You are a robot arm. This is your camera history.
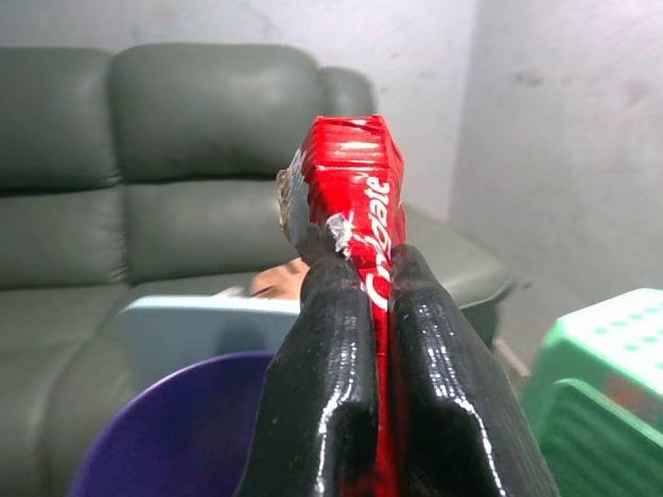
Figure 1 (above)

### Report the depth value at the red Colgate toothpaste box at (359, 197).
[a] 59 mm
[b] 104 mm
[b]

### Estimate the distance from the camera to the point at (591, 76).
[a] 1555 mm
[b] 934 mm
[b]

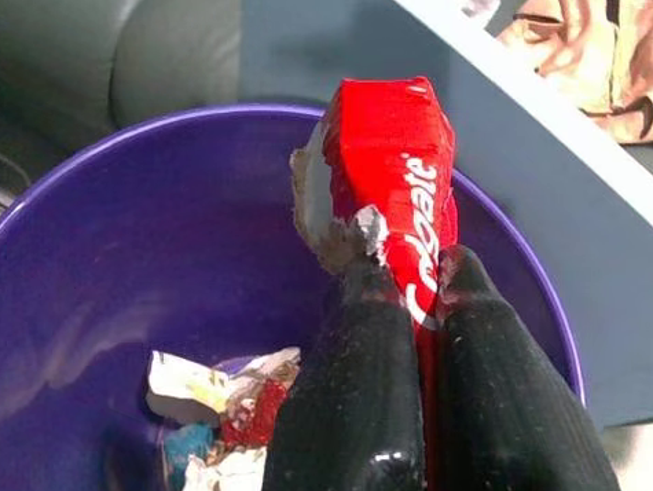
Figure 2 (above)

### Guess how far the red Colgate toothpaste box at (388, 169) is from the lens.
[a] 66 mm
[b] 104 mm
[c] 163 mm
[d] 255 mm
[b]

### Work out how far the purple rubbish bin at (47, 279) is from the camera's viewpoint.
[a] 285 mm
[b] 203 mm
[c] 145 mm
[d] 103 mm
[a]

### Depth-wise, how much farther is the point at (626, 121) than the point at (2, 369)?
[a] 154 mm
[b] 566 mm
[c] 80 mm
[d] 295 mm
[d]

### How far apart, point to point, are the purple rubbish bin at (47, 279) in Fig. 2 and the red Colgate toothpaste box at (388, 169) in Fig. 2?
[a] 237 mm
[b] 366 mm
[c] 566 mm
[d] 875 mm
[a]

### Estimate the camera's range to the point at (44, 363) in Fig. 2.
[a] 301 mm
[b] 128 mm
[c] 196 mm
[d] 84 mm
[a]

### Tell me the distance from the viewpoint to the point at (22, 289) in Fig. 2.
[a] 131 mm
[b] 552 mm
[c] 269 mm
[c]

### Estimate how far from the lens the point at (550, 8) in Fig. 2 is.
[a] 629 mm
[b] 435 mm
[a]

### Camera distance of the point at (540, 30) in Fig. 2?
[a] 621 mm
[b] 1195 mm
[a]

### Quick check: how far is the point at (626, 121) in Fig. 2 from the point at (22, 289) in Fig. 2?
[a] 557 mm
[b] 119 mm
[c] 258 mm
[a]

